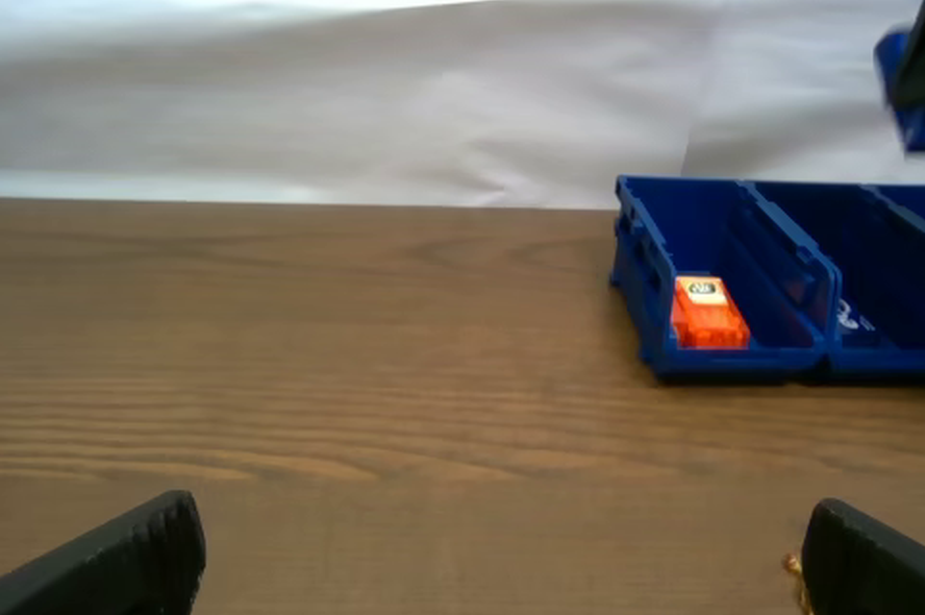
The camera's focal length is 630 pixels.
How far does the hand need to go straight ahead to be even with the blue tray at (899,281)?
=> 34.5 cm.
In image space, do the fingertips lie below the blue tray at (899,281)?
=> Yes.
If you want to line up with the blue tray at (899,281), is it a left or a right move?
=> Right.
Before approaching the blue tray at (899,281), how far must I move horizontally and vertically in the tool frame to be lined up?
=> Right 26.6 cm, then down 10.6 cm.
